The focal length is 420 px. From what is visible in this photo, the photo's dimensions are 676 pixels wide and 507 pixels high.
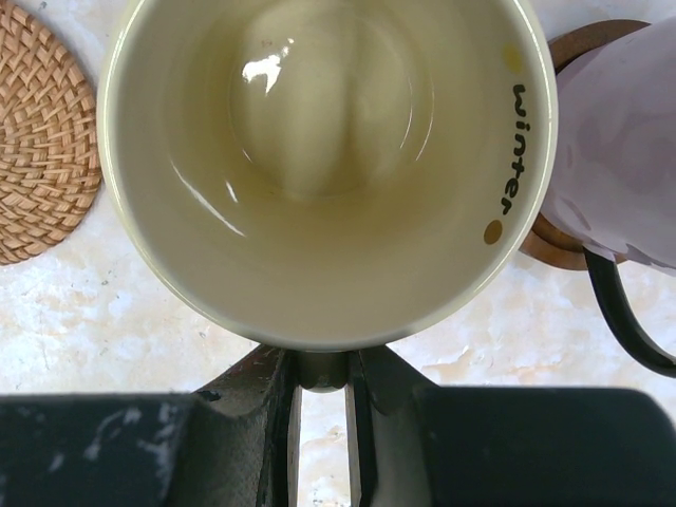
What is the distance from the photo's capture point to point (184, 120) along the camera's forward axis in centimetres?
10.4

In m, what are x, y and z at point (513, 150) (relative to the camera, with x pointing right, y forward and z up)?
(0.038, 0.089, 0.023)

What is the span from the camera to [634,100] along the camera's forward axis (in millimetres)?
119

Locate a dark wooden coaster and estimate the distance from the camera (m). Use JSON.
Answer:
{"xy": [563, 245], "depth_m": 0.194}

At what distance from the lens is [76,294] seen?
18.1cm

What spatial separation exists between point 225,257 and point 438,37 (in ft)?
0.26

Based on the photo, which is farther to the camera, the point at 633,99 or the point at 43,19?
the point at 43,19

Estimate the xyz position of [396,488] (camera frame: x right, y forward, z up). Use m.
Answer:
(0.008, 0.057, -0.032)

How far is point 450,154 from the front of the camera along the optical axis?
0.371 ft

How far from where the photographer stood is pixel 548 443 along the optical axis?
0.03m

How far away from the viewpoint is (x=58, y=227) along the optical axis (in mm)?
169

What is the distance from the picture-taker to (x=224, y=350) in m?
0.20

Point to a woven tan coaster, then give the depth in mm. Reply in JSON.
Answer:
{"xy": [43, 158], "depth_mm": 161}

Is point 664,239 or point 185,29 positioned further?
point 664,239

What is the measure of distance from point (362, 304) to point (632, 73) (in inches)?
4.31

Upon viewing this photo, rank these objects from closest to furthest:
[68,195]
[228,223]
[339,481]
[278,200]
[228,223]
[278,200]
[68,195]
[339,481]

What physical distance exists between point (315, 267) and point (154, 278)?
0.10 meters

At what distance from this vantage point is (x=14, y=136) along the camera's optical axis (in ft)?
0.52

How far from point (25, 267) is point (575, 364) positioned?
27.4 cm

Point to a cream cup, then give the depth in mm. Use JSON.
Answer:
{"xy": [317, 158], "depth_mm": 146}

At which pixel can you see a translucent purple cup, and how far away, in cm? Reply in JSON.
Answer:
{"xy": [624, 147], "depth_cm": 12.2}
